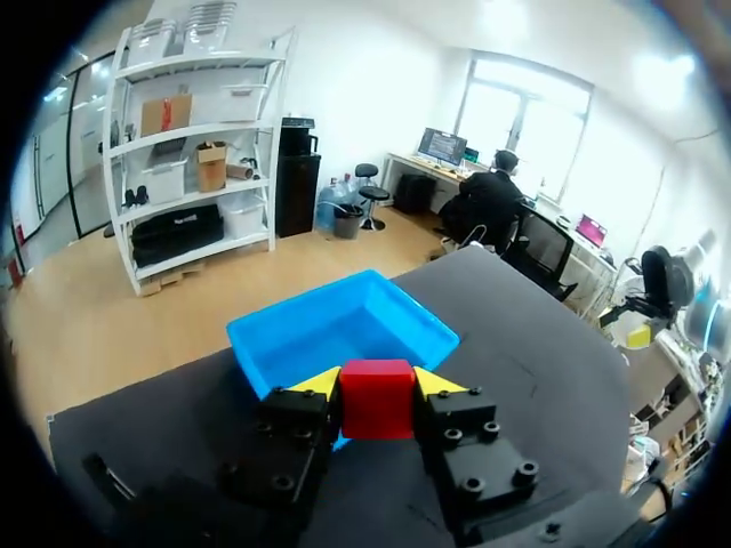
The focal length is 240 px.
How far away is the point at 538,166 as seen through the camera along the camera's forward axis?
2.136m

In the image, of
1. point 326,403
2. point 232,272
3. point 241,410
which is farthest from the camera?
point 232,272

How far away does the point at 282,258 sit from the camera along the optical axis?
1676mm

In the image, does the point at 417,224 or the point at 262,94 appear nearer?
the point at 262,94

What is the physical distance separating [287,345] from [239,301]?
1182mm

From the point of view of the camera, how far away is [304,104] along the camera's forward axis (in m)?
1.570

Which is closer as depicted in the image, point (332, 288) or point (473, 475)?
point (473, 475)

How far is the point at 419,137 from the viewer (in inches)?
103.02

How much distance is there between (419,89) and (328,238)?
212.6 centimetres

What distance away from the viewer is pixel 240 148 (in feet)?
4.733

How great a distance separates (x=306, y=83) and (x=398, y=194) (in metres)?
1.717

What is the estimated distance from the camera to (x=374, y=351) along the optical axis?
32.6 centimetres

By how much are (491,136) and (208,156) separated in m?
3.039

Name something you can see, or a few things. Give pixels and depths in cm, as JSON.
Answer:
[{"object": "red cube", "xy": [378, 399], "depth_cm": 9.7}, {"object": "blue plastic box", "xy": [331, 335], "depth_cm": 33.1}]

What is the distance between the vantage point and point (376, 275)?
35.2 centimetres

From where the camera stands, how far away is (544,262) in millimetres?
1301

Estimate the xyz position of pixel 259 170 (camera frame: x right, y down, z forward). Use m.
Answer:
(-0.856, -0.800, 1.491)

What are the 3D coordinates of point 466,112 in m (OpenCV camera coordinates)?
(1.201, -2.224, 2.470)
